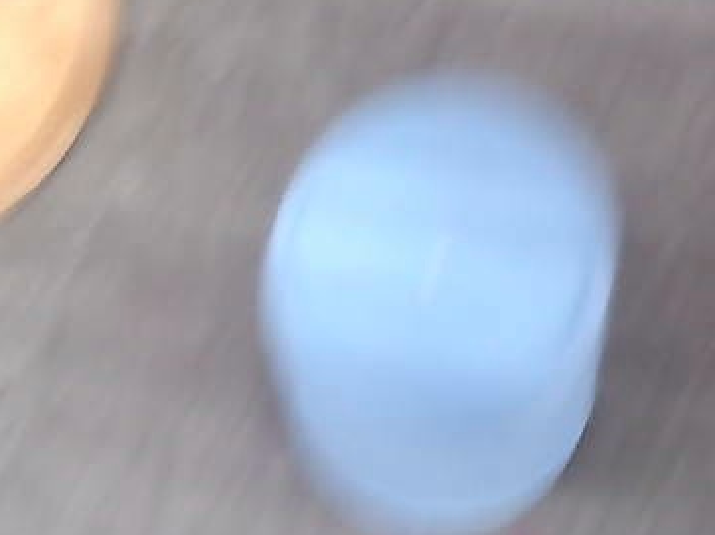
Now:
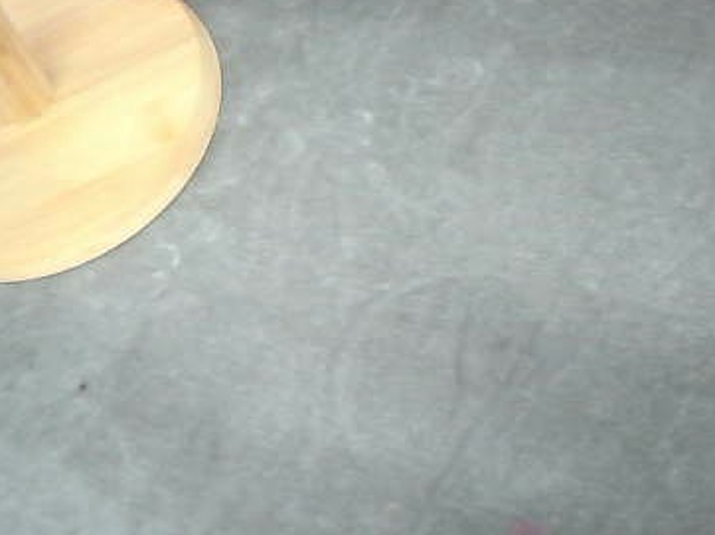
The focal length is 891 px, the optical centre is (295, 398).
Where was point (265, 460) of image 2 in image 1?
[229, 467]
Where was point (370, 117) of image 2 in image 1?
[308, 13]
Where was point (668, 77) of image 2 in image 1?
out of view
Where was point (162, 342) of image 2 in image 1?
[91, 326]
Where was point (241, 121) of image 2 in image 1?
[151, 25]
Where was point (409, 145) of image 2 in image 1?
[361, 53]
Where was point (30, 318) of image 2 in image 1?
out of view
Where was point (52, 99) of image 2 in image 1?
out of view
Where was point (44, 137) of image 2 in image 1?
out of view
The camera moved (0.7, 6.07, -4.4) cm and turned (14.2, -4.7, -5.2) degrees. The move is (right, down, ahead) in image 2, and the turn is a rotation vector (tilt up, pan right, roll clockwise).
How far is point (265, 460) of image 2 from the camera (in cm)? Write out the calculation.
Same point in image 1: (229, 467)
Lens distortion: small
Without the rotation = (229, 467) rotated by (-14.2, 4.7, 5.2) degrees = (284, 694)
Disparity in y = 694 - 460 = 234 px
Pixels from centre = 694 - 398 = 296 px
Depth = (focal length · move down - pixels from centre · move ahead) / disparity = (891 · 6.07 - 296 · (-4.4)) / 234 = (5408.37 - (-1302.4)) / 234 = 6710.77 / 234 = 28.7 cm
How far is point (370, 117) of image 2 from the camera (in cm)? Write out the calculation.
Same point in image 1: (308, 13)
Lens distortion: small
Without the rotation = (308, 13) rotated by (-14.2, 4.7, 5.2) degrees = (401, 258)
Disparity in y = 258 - 117 = 141 px
Pixels from centre = 258 - 398 = -140 px
Depth = (focal length · move down - pixels from centre · move ahead) / disparity = (891 · 6.07 - (-140) · (-4.4)) / 141 = (5408.37 - 616) / 141 = 4792.37 / 141 = 34.0 cm
